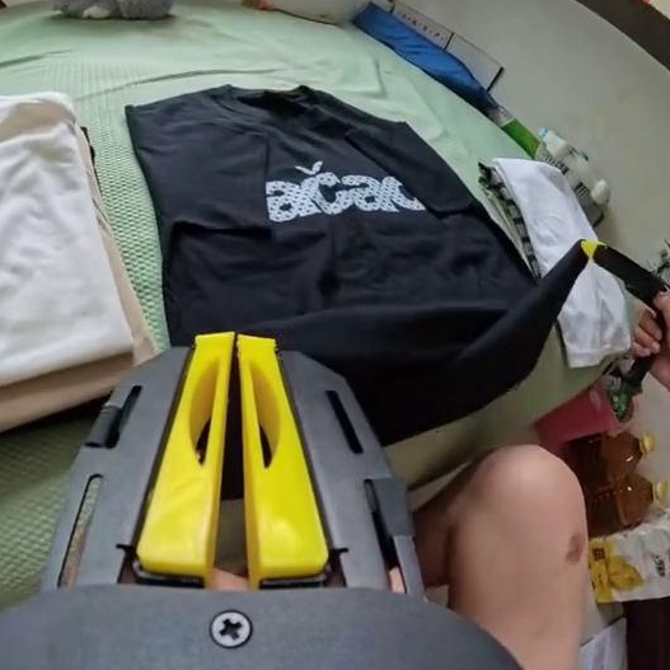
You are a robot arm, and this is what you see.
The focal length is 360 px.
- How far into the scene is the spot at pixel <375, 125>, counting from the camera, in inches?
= 29
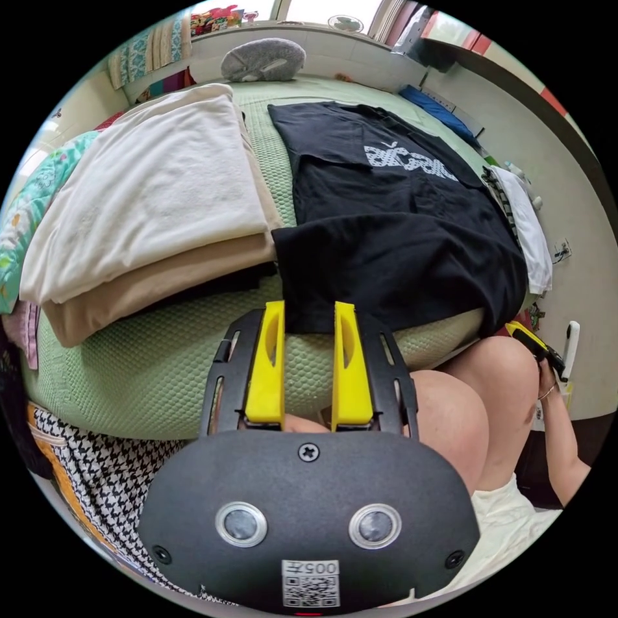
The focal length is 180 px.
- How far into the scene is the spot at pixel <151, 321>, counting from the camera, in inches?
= 7
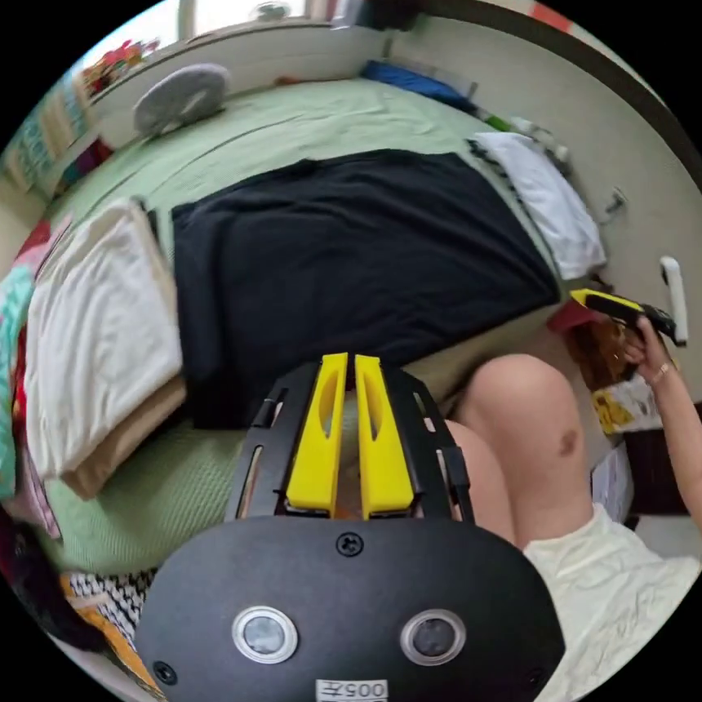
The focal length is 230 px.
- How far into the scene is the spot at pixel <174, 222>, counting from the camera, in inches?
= 13
